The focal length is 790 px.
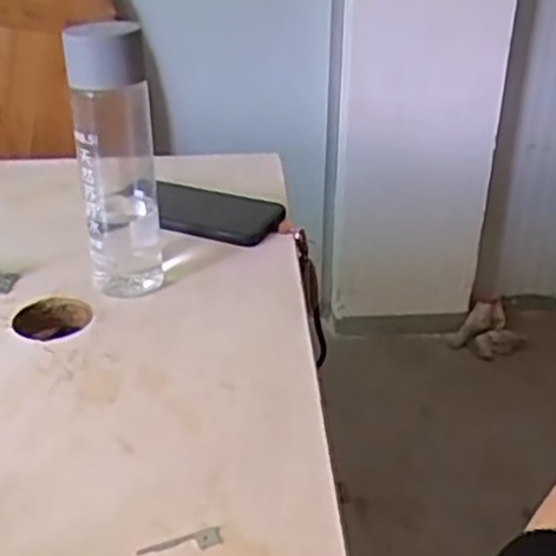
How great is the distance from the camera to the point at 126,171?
615mm

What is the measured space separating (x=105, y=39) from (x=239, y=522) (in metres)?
0.318

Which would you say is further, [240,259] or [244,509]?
[240,259]

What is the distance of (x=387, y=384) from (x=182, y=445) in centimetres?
121.0

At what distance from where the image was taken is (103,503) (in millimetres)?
419

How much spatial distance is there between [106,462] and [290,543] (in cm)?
12.2

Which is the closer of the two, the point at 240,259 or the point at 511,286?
the point at 240,259

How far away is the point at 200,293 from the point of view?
0.609 metres

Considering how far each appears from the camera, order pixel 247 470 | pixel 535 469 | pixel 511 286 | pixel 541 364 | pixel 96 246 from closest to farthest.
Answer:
1. pixel 247 470
2. pixel 96 246
3. pixel 535 469
4. pixel 541 364
5. pixel 511 286

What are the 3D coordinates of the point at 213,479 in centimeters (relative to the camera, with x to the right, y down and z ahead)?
(-3.6, 11.2, 43.5)

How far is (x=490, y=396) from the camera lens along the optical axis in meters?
1.581

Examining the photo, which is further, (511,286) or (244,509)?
(511,286)

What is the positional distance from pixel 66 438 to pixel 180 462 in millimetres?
74

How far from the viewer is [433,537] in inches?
50.63

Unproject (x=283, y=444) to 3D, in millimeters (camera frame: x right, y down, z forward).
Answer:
(3, 95, 450)

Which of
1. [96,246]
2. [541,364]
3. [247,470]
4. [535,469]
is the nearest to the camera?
[247,470]

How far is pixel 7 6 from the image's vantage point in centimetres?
140.5

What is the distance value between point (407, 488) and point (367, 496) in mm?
72

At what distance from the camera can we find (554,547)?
11.90 inches

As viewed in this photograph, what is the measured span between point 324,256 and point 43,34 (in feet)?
2.485

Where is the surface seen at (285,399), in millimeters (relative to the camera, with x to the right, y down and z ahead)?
(4, 76, 489)

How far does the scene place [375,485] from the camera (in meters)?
1.371

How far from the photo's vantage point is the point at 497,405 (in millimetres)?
1560
